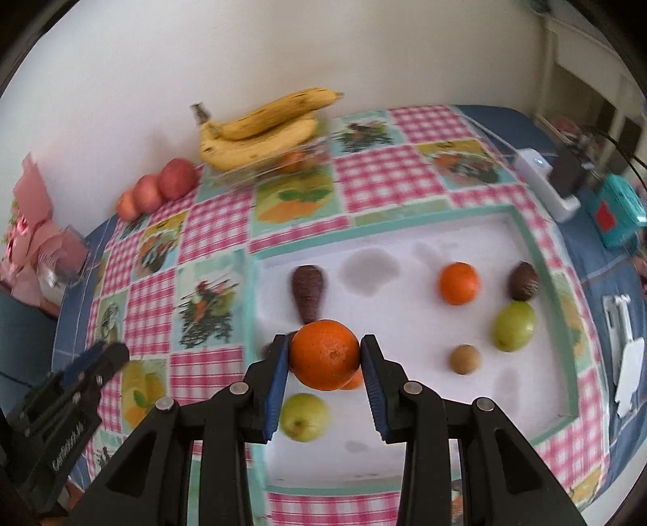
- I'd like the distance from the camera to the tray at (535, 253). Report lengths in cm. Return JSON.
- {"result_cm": 18.1}
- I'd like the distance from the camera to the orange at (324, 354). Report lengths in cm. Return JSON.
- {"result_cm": 10.9}
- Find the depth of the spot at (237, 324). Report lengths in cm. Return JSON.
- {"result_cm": 25.5}
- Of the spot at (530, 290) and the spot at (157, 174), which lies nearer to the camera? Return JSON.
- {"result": "spot at (530, 290)"}
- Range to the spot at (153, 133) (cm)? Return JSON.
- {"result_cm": 34.8}
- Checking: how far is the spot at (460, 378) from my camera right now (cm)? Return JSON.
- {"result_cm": 17.7}
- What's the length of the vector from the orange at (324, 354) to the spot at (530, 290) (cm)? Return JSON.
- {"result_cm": 19.6}
